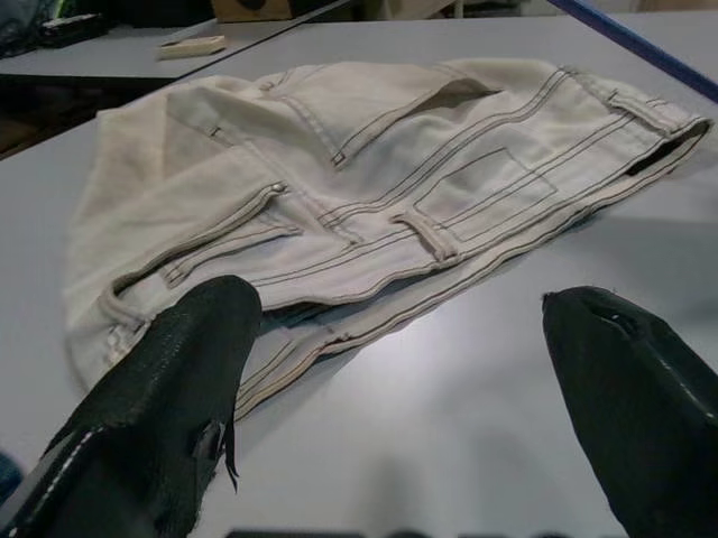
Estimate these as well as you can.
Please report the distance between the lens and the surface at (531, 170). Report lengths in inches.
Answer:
12.0 in
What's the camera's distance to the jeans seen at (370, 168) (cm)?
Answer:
29.8 cm
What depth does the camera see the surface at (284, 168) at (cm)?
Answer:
30.3 cm
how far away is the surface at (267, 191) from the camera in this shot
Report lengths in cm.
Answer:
28.1 cm
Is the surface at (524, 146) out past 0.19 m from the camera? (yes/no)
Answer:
yes
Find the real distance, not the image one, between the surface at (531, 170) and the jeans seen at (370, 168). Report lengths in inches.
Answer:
4.2 in
